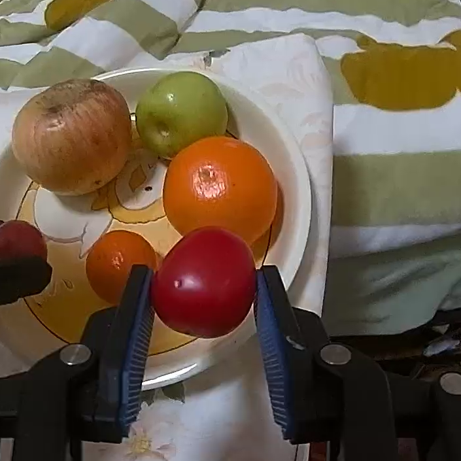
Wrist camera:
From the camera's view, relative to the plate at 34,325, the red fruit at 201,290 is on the right.
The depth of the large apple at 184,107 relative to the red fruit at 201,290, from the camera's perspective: farther.
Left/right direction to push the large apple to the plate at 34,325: left.
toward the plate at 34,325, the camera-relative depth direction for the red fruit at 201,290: farther
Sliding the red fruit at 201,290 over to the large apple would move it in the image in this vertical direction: up.
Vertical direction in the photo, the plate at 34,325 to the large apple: up.
